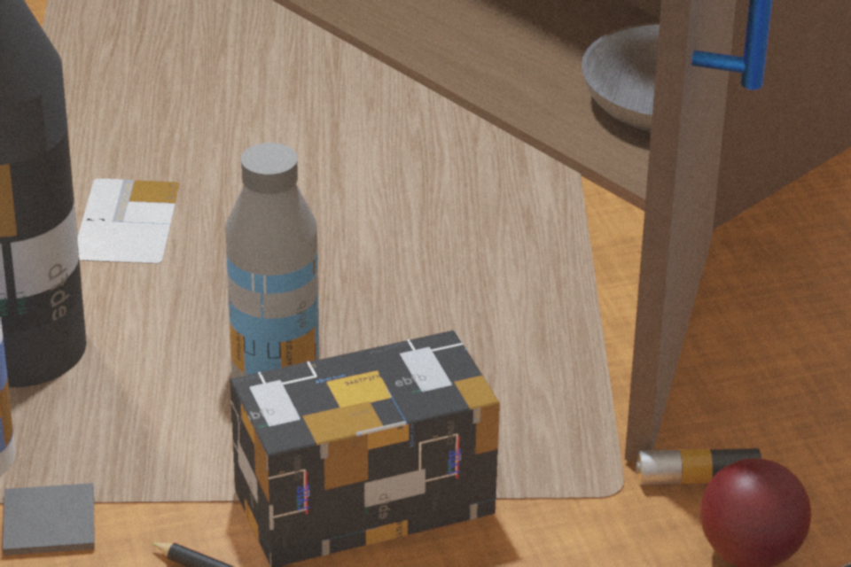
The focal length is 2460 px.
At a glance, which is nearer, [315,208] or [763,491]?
[763,491]

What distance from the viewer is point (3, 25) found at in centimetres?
126.1

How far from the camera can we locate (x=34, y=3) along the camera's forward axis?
172.1 cm

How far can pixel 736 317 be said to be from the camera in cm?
144.2

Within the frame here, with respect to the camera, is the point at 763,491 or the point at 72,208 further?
the point at 72,208

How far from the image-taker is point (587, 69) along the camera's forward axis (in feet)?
5.22

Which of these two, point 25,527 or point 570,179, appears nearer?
point 25,527

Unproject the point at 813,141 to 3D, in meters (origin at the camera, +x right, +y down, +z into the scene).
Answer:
(0.245, -0.090, 1.551)

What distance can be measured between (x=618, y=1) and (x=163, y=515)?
1.947ft

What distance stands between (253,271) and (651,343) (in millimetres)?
217

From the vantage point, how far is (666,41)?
46.24 inches

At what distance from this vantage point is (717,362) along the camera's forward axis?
1407mm

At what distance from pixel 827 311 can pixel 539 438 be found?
211 millimetres

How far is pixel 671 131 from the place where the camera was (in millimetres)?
1203

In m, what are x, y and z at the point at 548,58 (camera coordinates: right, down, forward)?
(0.083, -0.151, 1.654)

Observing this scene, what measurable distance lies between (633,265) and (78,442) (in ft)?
1.18

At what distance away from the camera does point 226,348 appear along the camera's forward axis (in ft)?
4.62

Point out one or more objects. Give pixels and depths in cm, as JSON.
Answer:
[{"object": "battery", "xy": [687, 464], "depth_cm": 131.1}, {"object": "tile", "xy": [49, 519], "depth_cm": 128.5}]
